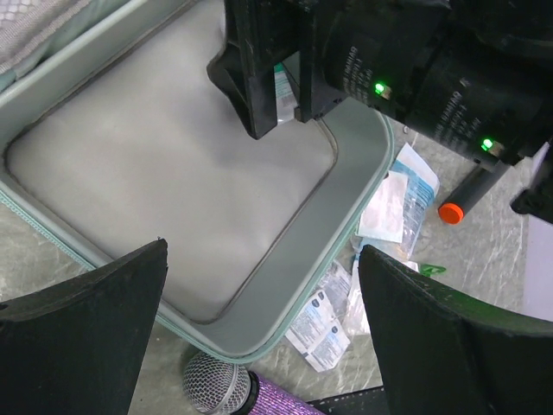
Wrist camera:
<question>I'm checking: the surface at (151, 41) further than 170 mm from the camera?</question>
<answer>yes</answer>
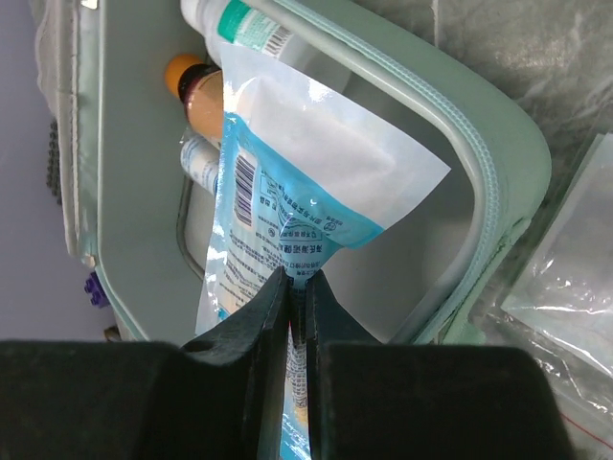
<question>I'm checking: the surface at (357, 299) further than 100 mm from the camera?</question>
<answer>yes</answer>
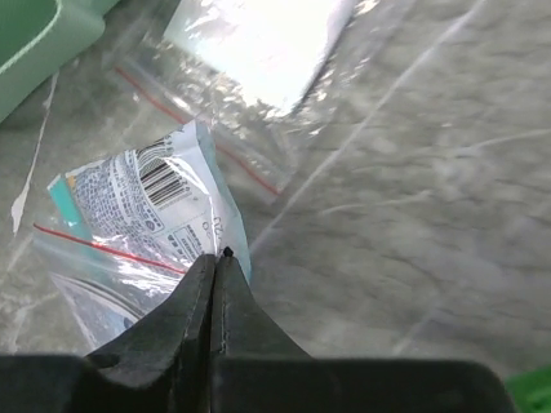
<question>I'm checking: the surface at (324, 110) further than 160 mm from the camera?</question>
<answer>yes</answer>
